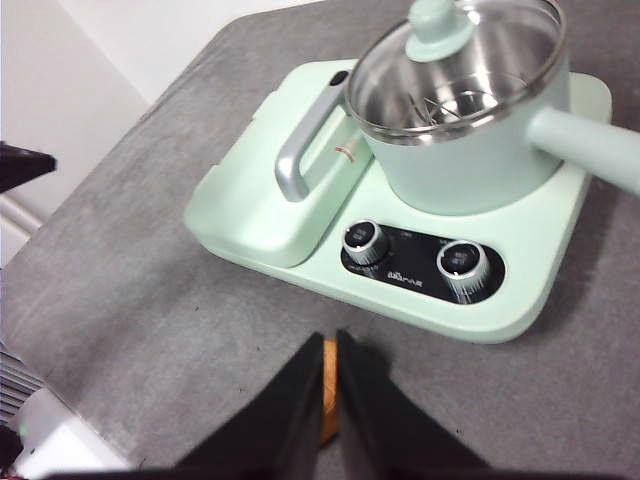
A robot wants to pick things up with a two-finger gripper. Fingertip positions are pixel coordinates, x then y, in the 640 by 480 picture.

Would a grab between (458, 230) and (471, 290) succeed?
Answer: No

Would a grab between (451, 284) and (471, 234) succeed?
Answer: No

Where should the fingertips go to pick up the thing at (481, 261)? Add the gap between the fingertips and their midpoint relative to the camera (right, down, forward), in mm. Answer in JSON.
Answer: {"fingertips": [[429, 284], [504, 258]], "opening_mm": 54, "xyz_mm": [98, 24, 318]}

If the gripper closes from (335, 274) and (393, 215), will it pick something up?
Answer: No

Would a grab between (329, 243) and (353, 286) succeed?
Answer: No

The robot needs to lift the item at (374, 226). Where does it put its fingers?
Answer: [[342, 227], [396, 267]]

